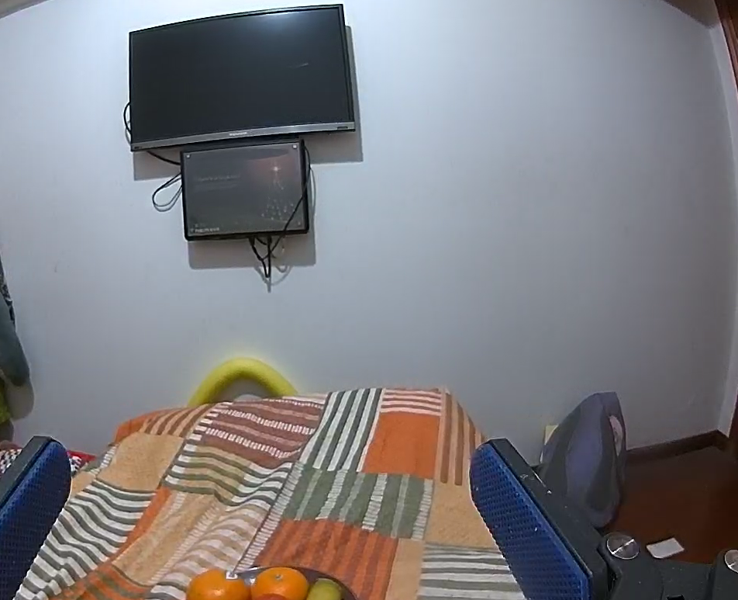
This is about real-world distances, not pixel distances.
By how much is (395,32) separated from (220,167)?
2.415ft

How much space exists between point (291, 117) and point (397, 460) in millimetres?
1055

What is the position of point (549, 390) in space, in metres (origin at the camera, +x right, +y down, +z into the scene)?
(0.660, 0.314, 1.628)

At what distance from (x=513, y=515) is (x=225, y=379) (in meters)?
1.495

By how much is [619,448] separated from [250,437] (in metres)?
1.244

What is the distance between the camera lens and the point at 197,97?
1.328 metres

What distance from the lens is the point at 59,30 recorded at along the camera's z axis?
51.23 inches

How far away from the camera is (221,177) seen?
1363 mm

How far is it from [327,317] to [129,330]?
26.62 inches

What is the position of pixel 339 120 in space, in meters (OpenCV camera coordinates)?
(-0.074, -0.539, 1.381)

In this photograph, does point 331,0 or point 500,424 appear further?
point 500,424

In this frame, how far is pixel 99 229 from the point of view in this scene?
4.673 feet

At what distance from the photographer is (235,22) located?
130.5cm

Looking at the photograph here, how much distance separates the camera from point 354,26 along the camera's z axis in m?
1.403

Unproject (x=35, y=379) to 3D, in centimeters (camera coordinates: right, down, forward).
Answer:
(-124.0, 30.4, 147.2)

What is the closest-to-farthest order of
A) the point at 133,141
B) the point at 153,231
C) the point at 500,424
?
the point at 133,141 → the point at 153,231 → the point at 500,424

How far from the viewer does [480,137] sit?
58.46 inches

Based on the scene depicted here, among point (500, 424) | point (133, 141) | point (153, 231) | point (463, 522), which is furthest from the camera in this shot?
point (500, 424)

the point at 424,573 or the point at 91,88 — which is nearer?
the point at 424,573

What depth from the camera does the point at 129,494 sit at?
61.4 cm

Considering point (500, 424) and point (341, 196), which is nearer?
point (341, 196)

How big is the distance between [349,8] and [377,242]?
797mm

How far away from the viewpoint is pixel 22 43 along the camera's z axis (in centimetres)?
128.9
